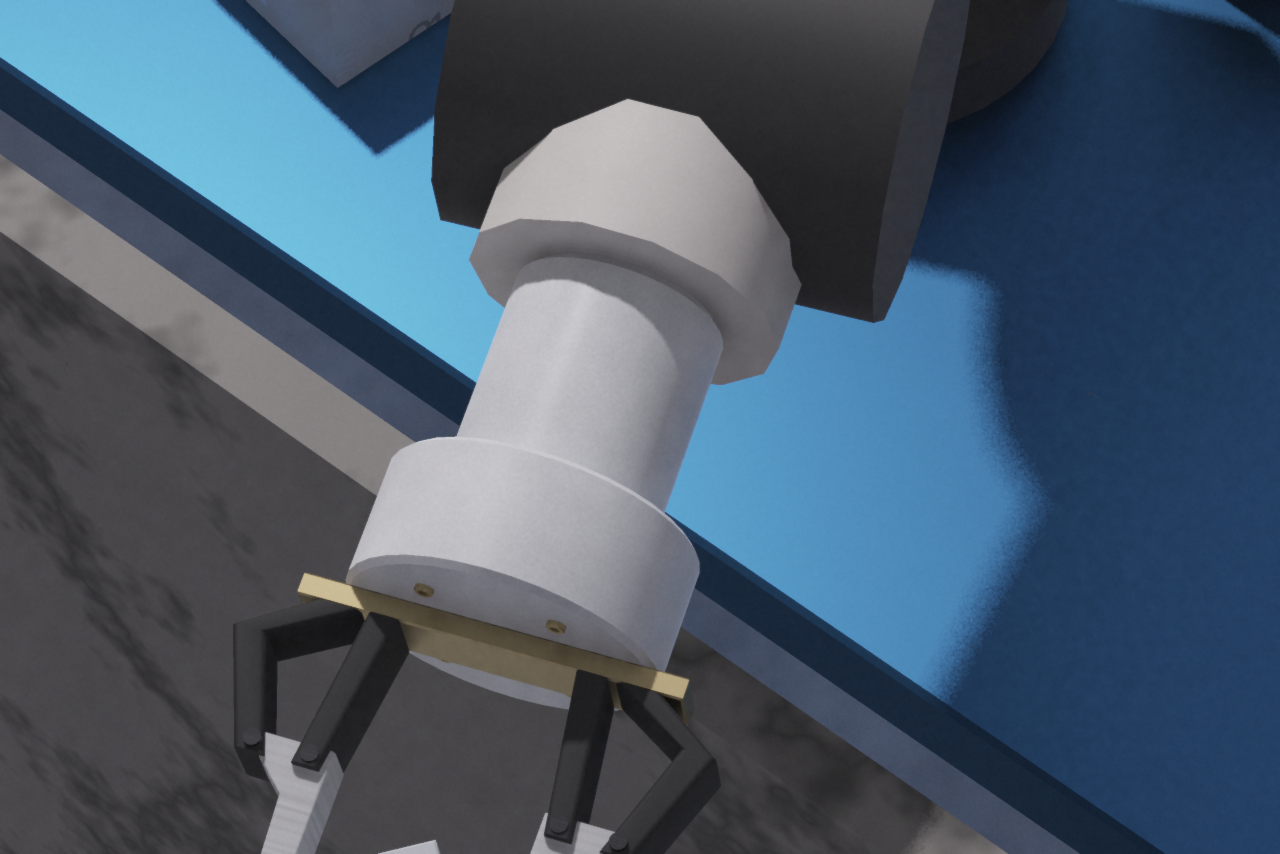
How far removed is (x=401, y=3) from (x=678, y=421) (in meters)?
0.373

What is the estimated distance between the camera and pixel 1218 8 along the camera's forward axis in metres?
1.491

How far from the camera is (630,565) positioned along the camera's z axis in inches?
42.96

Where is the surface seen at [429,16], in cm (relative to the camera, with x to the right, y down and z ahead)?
(-6.9, -13.4, 148.0)

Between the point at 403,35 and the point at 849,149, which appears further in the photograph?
the point at 403,35

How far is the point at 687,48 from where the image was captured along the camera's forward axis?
1.126 m

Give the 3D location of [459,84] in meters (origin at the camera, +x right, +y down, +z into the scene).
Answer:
(-0.045, -0.086, 1.138)

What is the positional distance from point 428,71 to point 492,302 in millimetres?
95

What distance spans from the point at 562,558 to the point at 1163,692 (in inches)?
12.57

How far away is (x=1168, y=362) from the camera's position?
1.412m

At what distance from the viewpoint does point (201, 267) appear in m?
2.245

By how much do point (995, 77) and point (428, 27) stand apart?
0.187 m

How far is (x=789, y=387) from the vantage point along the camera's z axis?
4.613 ft

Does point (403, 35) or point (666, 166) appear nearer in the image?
point (666, 166)

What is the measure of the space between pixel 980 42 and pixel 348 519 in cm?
29.8

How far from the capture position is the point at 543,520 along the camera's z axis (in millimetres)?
1084

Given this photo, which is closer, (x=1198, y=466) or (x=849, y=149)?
(x=849, y=149)

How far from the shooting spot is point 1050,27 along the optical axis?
1466mm

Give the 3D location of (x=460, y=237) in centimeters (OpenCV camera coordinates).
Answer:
(-5.7, -6.0, 143.8)

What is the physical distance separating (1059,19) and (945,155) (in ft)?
0.205

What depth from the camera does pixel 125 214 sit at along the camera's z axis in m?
2.263
